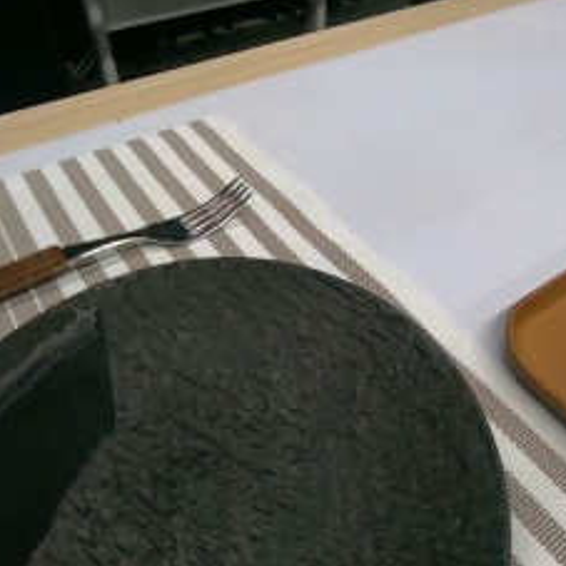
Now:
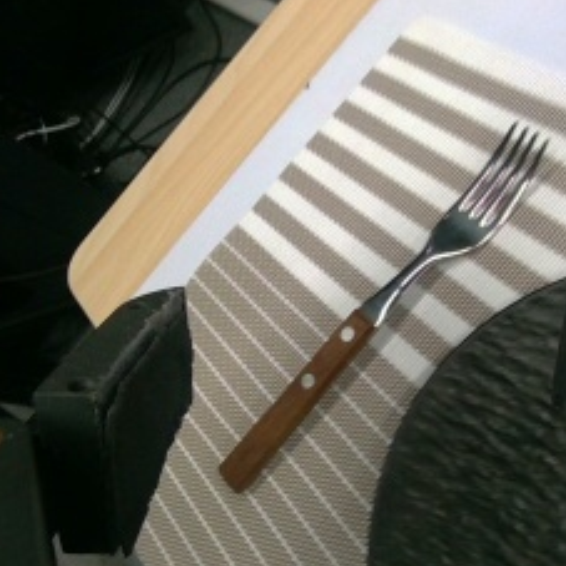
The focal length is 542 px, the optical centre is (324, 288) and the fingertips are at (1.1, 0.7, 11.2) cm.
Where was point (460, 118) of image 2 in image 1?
[210, 173]
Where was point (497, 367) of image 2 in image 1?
[120, 287]
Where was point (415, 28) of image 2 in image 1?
[212, 119]
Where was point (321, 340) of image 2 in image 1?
[13, 260]
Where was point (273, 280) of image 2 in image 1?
[4, 220]
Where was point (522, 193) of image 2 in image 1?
[225, 224]
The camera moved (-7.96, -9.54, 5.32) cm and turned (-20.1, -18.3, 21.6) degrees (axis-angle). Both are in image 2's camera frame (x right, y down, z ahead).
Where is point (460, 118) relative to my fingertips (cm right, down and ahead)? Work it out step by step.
In image 1: (210, 173)
Lens distortion: small
With the camera's turn undone = (210, 173) rotated by (20.1, 18.3, -21.6) degrees = (303, -16)
Shift in x = 303 − 460 = -157 px
Pixels from centre = 303 − 324 = -21 px
Depth = (focal length × move right − pixels from centre × move ahead) / shift = (542 × (-7.96) − (-21) × 5.32) / (-157) = (-4314.32 − (-111.72)) / (-157) = -4202.6 / (-157) = 26.8 cm
Right of the camera = (x − centre x) × depth / focal length = (460 − 324) × 26.8 / 542 = 6.7 cm
Down from the camera = (y − centre y) × depth / focal length = (118 − 288) × 26.8 / 542 = -8.4 cm
From the fingertips = (right, down, depth) − fingertips = (6.7, -8.4, 26.8) − (1.1, 0.7, 11.2) = (5.6, -9.1, 15.6) cm
Would the fingertips close on that exact spot? no
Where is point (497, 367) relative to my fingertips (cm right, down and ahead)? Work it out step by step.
In image 1: (120, 287)
Lens distortion: small
With the camera's turn undone = (120, 287) rotated by (20.1, 18.3, -21.6) degrees = (273, 142)
Shift in y = 142 − 367 = -225 px
Pixels from centre = 142 − 288 = -146 px
Depth = (focal length × move down − pixels from centre × move ahead) / shift = (542 × (-9.54) − (-146) × 5.32) / (-225) = (-5170.68 − (-776.72)) / (-225) = -4393.96 / (-225) = 19.5 cm
Right of the camera = (x − centre x) × depth / focal length = (497 − 324) × 19.5 / 542 = 6.2 cm
Down from the camera = (y − centre y) × depth / focal length = (367 − 288) × 19.5 / 542 = 2.8 cm
From the fingertips = (right, down, depth) − fingertips = (6.2, 2.8, 19.5) − (1.1, 0.7, 11.2) = (5.1, 2.1, 8.3) cm
Would the fingertips close on that exact spot? no
